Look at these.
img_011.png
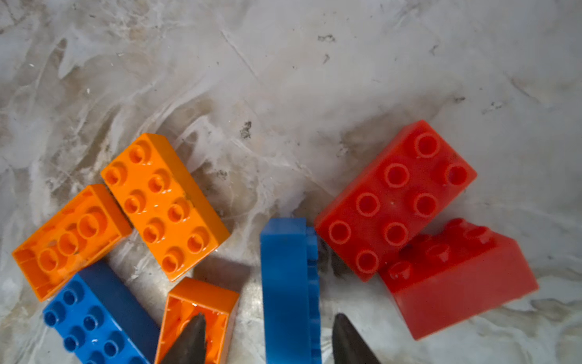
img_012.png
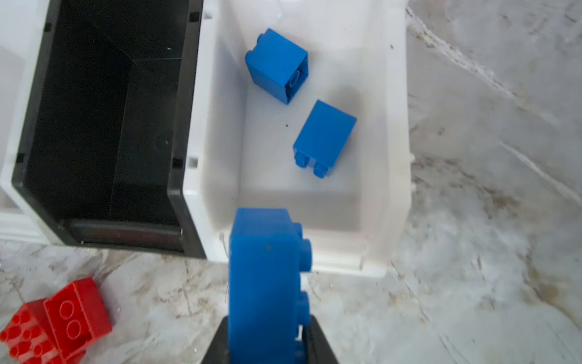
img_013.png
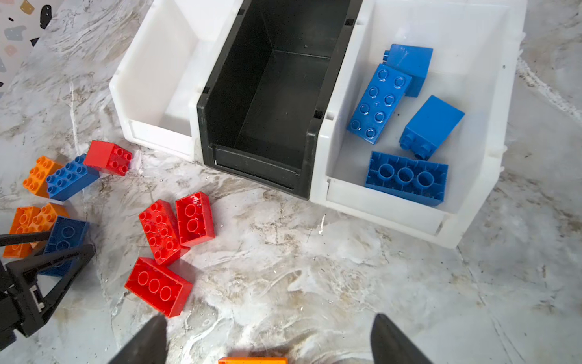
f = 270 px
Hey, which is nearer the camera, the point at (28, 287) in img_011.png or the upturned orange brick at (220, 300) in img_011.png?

The upturned orange brick at (220, 300) in img_011.png.

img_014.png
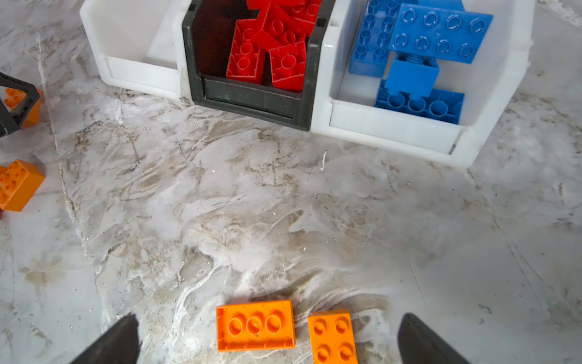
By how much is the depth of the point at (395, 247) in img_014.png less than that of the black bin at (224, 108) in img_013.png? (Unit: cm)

4.8 cm.

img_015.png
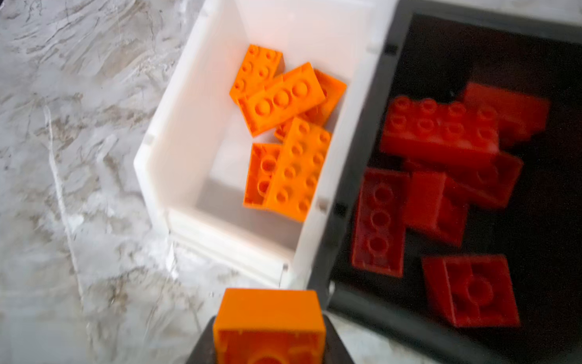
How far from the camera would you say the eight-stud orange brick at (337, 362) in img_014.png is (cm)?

About 19.3 cm.

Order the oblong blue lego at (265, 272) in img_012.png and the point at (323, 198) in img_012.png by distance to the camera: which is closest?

The oblong blue lego at (265, 272) in img_012.png.

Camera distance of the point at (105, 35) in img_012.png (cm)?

About 21.3 cm.

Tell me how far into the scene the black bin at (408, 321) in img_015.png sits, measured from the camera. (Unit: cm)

About 15.6 cm.

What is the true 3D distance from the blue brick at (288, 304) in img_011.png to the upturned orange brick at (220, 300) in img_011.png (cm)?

About 3.8 cm.

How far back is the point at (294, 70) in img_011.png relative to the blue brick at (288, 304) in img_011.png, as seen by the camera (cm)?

About 2.3 cm.

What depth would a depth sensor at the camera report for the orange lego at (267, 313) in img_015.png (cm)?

About 7.9 cm.

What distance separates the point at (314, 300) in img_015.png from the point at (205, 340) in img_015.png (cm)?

About 3.5 cm.

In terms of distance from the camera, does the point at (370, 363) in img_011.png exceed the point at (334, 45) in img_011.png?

No.

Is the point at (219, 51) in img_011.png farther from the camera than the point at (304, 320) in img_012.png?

Yes.

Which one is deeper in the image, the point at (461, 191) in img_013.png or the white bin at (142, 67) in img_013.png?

The white bin at (142, 67) in img_013.png.

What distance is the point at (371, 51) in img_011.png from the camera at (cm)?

About 13.3 cm.

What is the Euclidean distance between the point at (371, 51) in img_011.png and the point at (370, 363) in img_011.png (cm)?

About 12.2 cm.

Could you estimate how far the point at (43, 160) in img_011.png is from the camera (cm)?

About 14.7 cm.

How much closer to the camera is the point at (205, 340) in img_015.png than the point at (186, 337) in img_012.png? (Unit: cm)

13.3 cm.

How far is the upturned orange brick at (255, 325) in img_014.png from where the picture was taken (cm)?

About 21.7 cm.

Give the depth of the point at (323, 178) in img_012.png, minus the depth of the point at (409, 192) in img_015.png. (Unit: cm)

4.2 cm.

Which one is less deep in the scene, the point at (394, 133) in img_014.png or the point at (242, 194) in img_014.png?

The point at (394, 133) in img_014.png.

